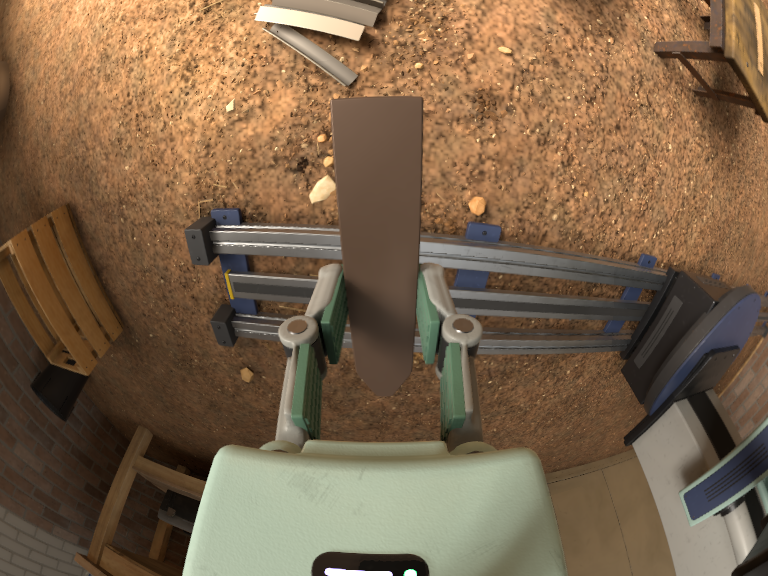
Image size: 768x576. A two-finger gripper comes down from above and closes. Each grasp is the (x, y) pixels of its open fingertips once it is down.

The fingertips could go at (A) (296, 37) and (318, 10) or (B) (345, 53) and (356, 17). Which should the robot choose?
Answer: A

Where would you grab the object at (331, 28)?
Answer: [[304, 37], [315, 11]]

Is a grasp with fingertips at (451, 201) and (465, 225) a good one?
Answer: No

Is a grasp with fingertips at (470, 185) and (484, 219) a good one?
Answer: Yes

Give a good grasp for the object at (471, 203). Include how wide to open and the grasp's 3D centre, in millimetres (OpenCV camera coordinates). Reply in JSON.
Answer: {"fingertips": [[468, 191], [477, 217]], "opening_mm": 48, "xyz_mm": [144, -134, 445]}

